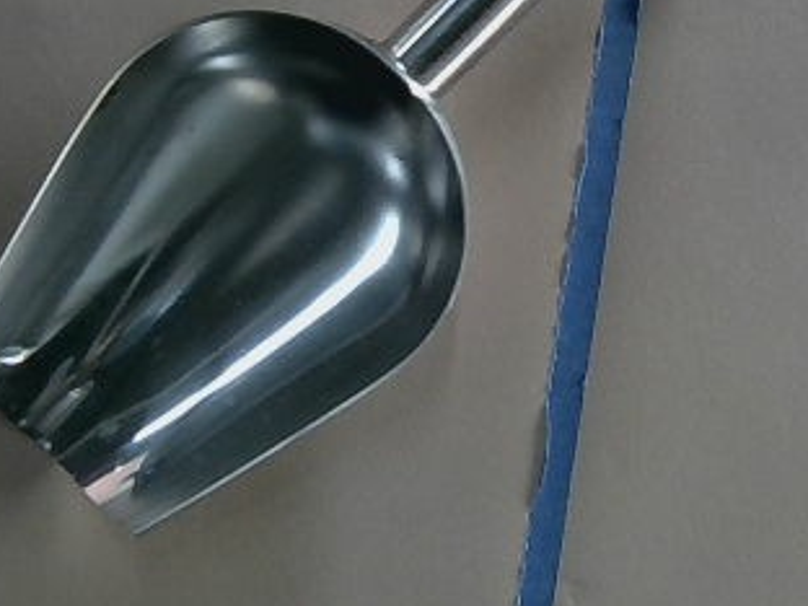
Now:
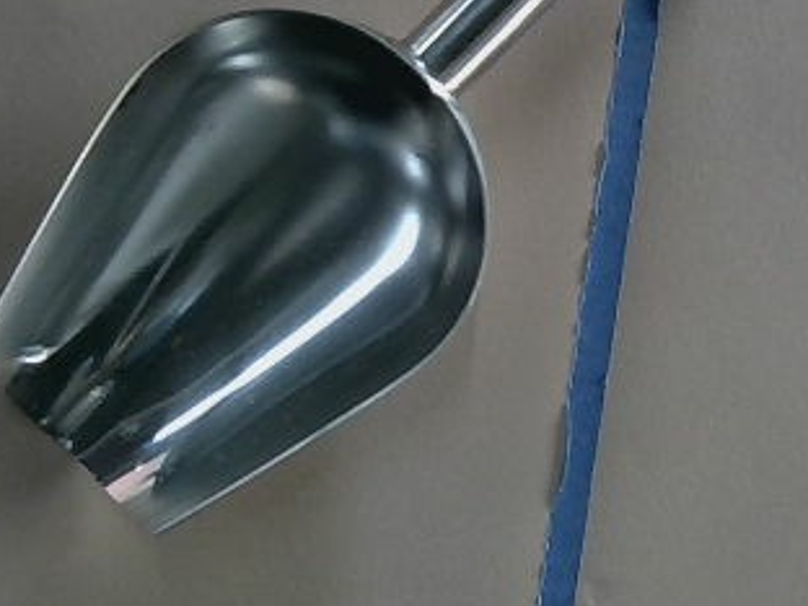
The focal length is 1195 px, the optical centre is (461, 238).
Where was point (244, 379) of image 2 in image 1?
[223, 380]
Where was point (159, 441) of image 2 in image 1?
[138, 442]
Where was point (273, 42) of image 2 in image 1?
[253, 44]
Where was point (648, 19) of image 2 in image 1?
[628, 22]
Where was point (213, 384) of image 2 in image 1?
[192, 386]
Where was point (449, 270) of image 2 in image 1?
[428, 272]
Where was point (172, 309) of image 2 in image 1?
[151, 310]
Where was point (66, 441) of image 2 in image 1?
[44, 442]
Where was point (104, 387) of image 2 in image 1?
[83, 388]
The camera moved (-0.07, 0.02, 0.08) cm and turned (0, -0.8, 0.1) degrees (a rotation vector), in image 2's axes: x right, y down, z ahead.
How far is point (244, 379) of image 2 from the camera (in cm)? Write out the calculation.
In image 1: (223, 380)
Lens distortion: small
With the camera's turn undone = (223, 380) rotated by (0, 0.8, -0.1) degrees = (241, 380)
Disparity in x = 241 - 244 = -3 px, too small to triangulate
Estimated depth ≈ 30.7 cm
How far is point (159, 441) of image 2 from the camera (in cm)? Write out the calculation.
In image 1: (138, 442)
Lens distortion: small
With the camera's turn undone = (138, 442) rotated by (0, 0.8, -0.1) degrees = (156, 442)
Disparity in x = 156 - 159 = -3 px, too small to triangulate
Estimated depth ≈ 31.6 cm
